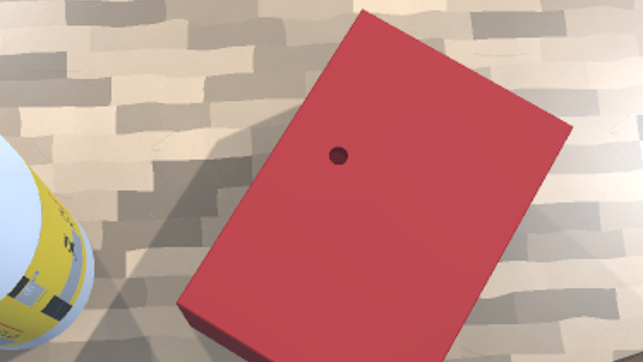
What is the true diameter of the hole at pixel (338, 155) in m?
0.005 metres
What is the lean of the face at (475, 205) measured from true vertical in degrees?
90 deg
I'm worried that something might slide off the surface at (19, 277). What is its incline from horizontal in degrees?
90 deg
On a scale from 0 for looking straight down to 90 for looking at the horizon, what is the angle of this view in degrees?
17 deg
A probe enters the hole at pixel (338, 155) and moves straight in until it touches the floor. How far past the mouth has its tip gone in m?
0.005 metres
